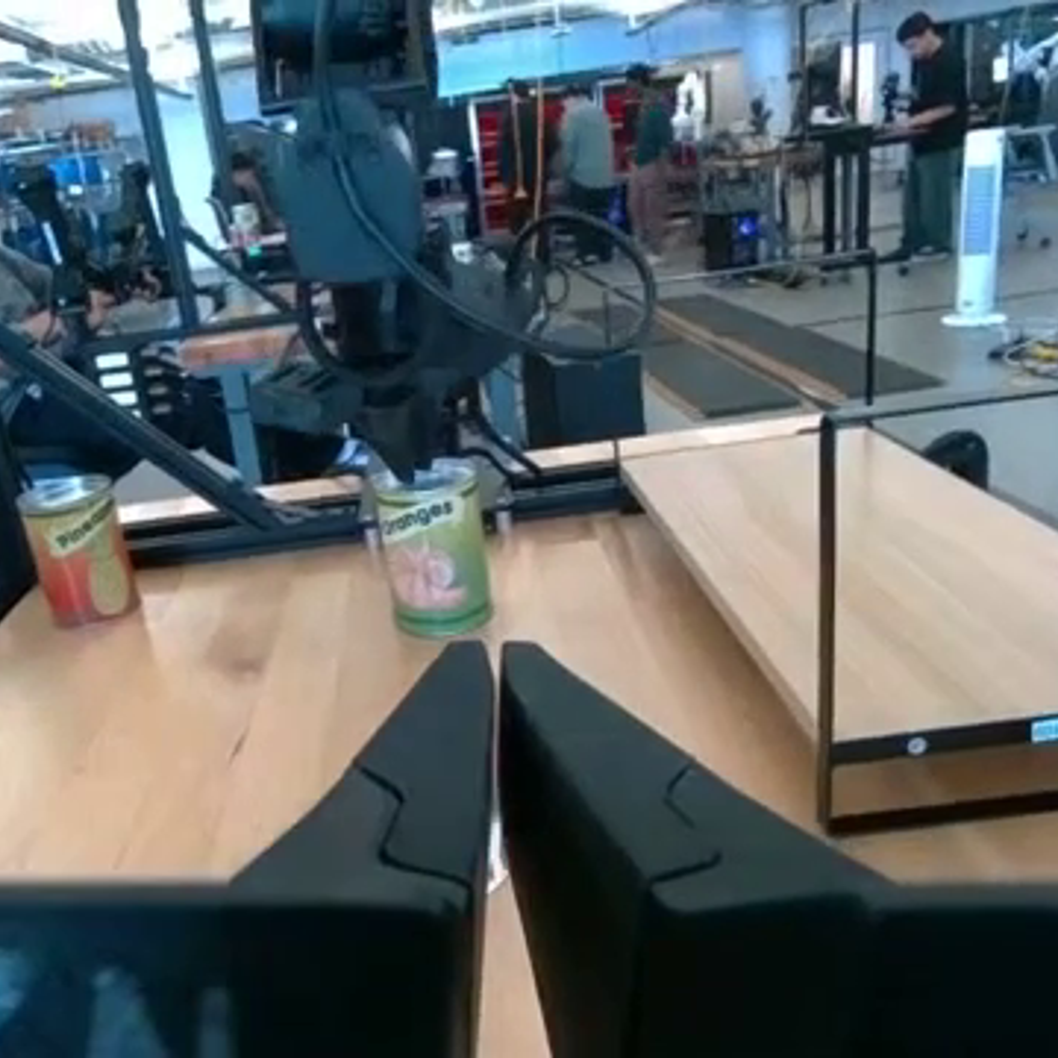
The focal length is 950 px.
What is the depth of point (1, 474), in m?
0.795
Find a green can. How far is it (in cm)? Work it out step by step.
Location: (430, 524)
Endpoints: (387, 558), (483, 543)
Size in the image = √((483 − 387)² + (558 − 543)²) = 97 px
Real size ≈ 6.2 cm
Distance from the camera = focal length × real size / size in the image = 950 × 6.2 / 97 = 60.7 cm
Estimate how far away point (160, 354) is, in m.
2.085
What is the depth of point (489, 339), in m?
0.509
